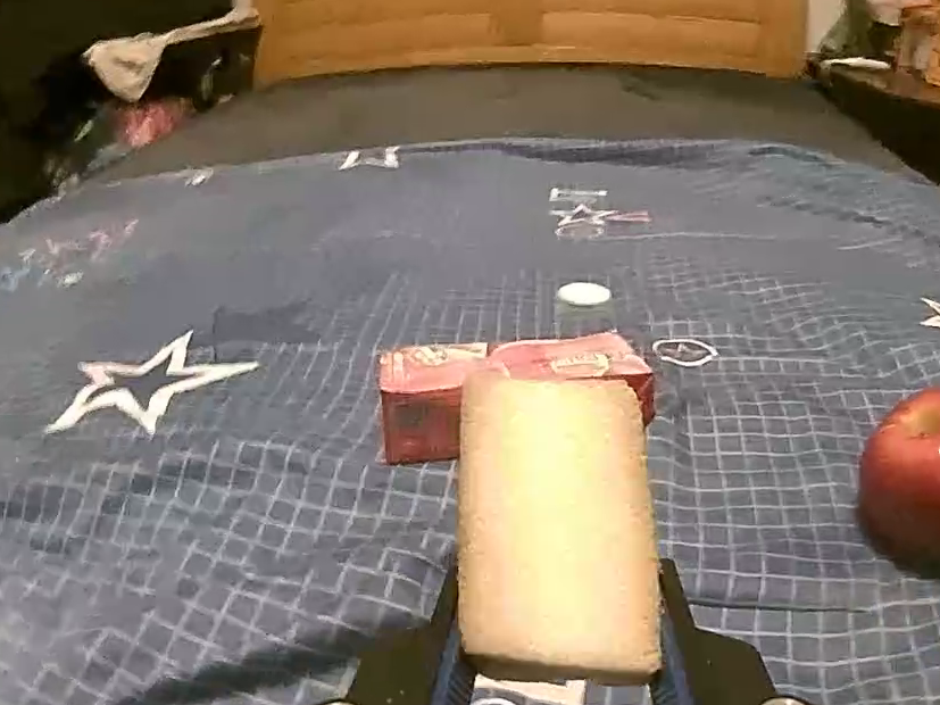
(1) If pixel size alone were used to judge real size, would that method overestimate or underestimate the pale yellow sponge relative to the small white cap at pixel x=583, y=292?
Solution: overestimate
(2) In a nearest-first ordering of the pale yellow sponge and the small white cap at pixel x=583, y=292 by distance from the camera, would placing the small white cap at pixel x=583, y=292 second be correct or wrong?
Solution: correct
